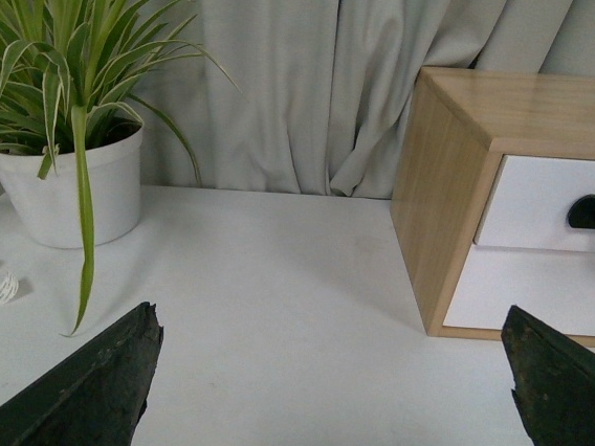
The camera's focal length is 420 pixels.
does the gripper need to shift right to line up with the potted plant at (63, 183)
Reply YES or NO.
NO

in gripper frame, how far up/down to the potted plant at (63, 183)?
down: 0.098 m

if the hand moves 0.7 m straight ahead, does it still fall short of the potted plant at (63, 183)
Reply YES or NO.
NO

